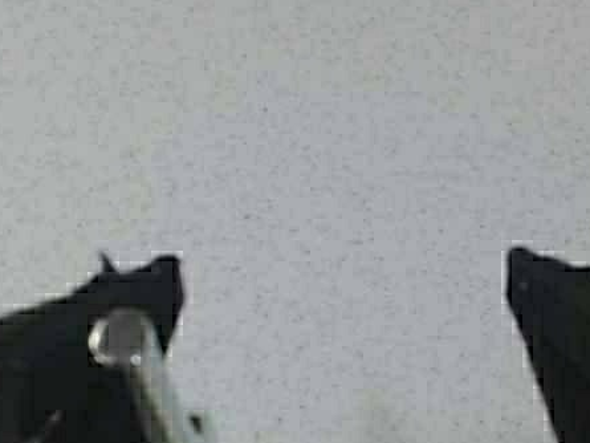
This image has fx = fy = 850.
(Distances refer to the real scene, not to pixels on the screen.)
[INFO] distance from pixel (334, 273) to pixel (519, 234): 9.4 centimeters.
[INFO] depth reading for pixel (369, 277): 40.8 centimeters.
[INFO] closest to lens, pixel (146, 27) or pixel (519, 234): Pixel (519, 234).
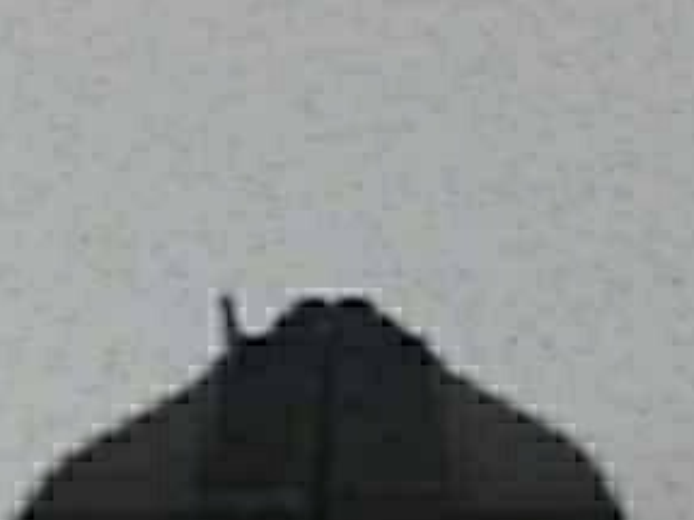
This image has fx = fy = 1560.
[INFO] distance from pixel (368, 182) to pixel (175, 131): 6.9 centimeters.
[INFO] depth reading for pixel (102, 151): 51.7 centimeters.
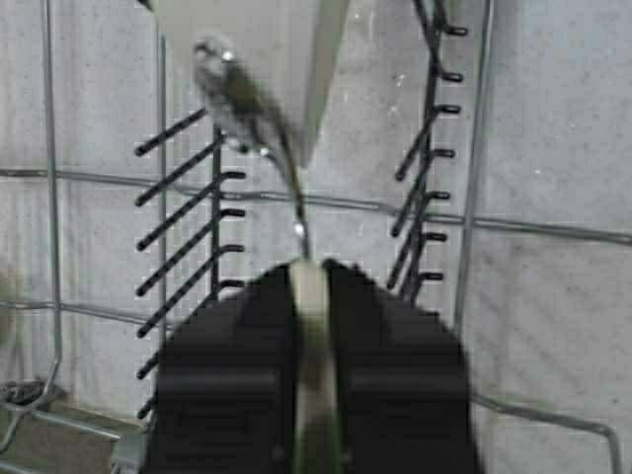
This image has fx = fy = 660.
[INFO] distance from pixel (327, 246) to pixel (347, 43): 9.1 centimeters.
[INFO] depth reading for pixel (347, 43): 28.1 centimeters.
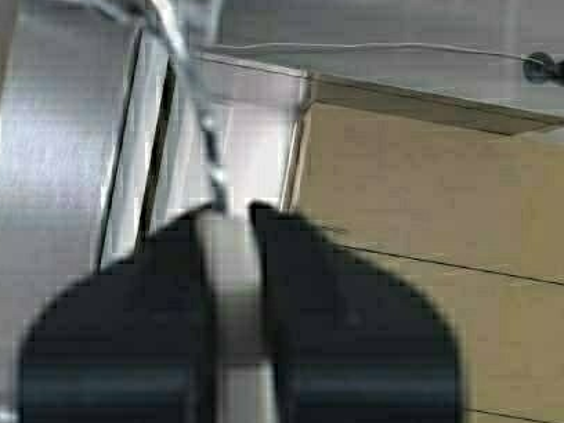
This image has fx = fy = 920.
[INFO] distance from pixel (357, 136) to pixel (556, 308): 71.1 centimeters.
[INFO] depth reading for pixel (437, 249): 244.0 centimeters.
